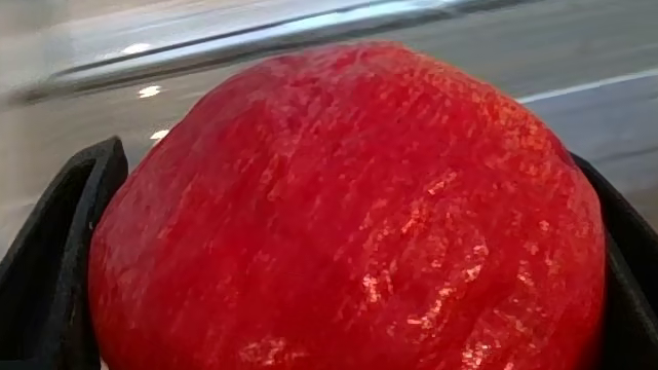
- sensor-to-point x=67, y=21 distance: 34.3 cm
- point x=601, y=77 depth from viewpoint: 40.8 cm
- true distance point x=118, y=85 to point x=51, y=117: 4.3 cm
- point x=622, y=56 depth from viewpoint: 41.0 cm
